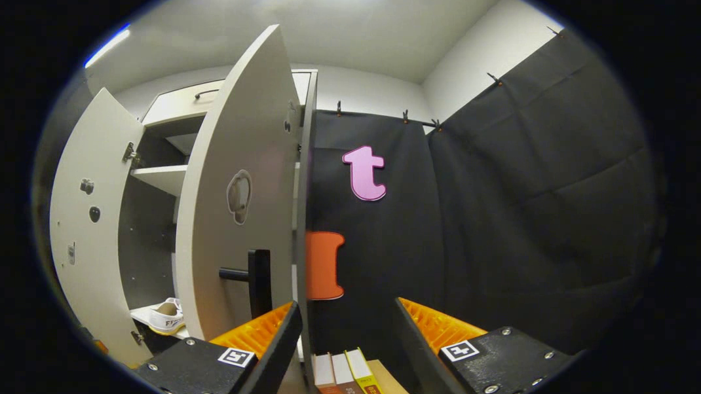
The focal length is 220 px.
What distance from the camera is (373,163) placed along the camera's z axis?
0.94m

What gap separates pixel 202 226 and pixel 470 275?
91.1 centimetres

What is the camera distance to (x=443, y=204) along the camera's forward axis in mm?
924

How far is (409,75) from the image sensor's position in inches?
74.94

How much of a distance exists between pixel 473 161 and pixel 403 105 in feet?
4.17

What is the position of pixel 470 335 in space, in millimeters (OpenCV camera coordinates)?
(59, 73, 66)

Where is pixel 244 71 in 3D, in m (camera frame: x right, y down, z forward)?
(-0.082, -0.114, 0.121)

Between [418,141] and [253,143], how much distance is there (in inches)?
39.61

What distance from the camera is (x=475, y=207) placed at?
75.7 centimetres

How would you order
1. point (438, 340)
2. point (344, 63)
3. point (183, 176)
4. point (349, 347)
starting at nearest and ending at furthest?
point (438, 340) < point (183, 176) < point (349, 347) < point (344, 63)

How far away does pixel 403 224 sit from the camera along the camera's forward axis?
0.86m

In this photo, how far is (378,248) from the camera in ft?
2.68

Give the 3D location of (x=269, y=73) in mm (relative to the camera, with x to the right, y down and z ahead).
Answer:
(-91, -163, 189)

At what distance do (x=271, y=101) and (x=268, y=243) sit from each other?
0.619 ft

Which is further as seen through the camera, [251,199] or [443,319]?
[251,199]

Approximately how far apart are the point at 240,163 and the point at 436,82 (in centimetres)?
223.0

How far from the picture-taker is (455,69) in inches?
54.83

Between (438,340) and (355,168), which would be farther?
(355,168)

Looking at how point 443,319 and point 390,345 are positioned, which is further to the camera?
point 390,345

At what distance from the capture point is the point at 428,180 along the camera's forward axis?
0.94m

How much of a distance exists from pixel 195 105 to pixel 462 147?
41.38 inches

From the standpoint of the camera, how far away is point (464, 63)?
125.6cm

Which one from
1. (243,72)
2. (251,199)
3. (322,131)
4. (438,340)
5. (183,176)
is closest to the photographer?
(438,340)
